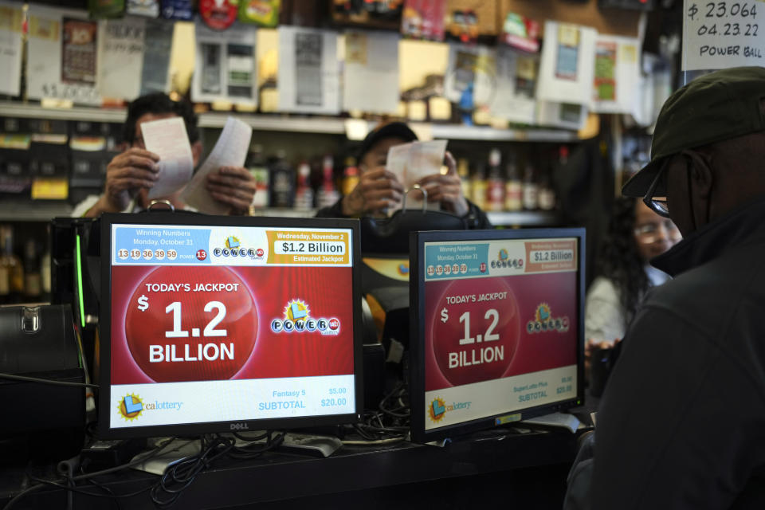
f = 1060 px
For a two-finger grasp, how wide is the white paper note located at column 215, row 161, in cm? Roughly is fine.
8cm
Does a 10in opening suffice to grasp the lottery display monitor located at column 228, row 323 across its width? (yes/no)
No
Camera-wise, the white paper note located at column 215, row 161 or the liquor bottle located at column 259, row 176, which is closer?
The white paper note
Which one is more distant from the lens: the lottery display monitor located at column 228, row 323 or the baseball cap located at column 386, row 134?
The baseball cap
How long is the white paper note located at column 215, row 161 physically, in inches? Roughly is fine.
9in
